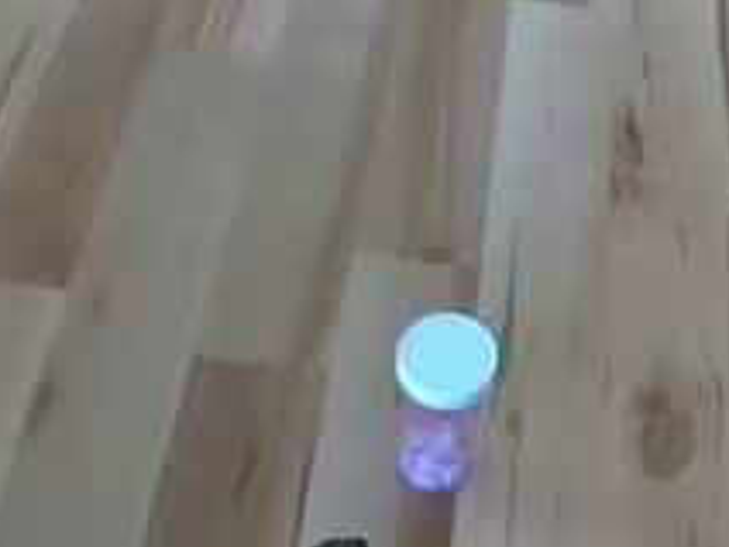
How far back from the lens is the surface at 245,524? 0.335 metres
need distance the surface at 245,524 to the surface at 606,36 0.258 metres
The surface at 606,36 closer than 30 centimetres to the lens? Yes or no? No
